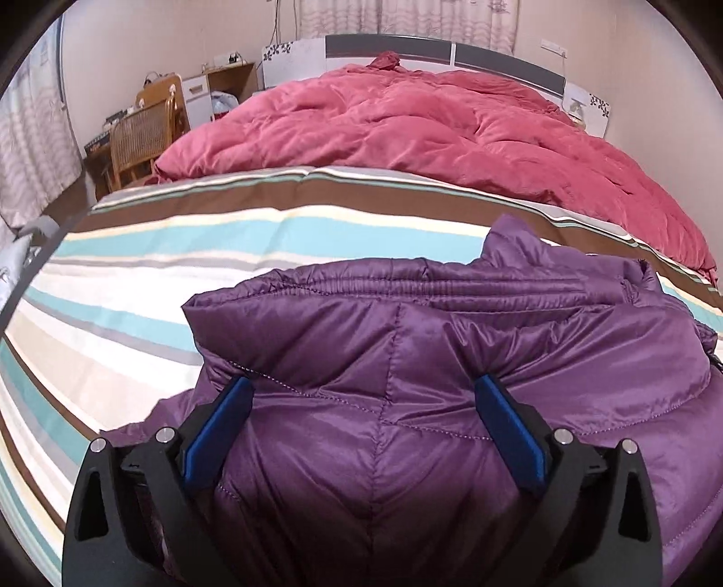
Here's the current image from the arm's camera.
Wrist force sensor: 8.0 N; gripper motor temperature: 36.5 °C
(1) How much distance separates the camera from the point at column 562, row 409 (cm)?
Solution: approx. 9.1 centimeters
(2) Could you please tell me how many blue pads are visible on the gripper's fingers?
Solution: There are two blue pads visible.
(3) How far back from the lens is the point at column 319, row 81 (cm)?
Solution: approx. 60.6 centimeters
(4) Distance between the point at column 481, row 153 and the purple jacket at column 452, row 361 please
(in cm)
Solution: approx. 40.1 centimeters
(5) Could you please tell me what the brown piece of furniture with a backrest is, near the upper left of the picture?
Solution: It is a chair.
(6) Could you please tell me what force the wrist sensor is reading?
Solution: 8.0 N
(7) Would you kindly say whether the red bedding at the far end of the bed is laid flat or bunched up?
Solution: Bunched up.
